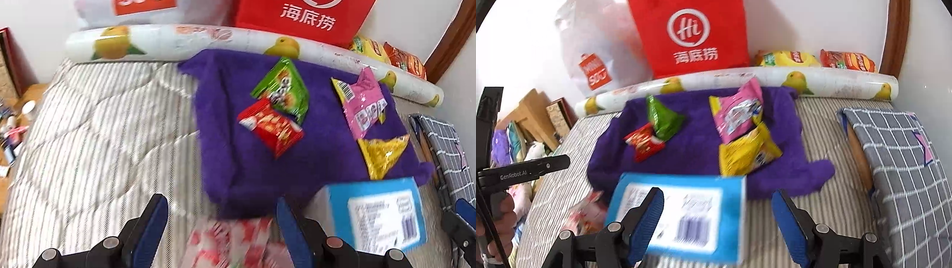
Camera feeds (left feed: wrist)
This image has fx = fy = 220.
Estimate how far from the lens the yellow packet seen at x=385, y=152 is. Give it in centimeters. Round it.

approx. 25 centimeters

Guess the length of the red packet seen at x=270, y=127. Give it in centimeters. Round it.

approx. 7 centimeters

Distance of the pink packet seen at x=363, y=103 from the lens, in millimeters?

approx. 282 millimeters

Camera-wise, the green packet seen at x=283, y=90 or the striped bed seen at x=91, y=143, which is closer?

the striped bed

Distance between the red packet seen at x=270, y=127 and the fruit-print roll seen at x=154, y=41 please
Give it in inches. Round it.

approx. 7 inches

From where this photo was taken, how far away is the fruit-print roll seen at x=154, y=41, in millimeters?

approx. 272 millimeters

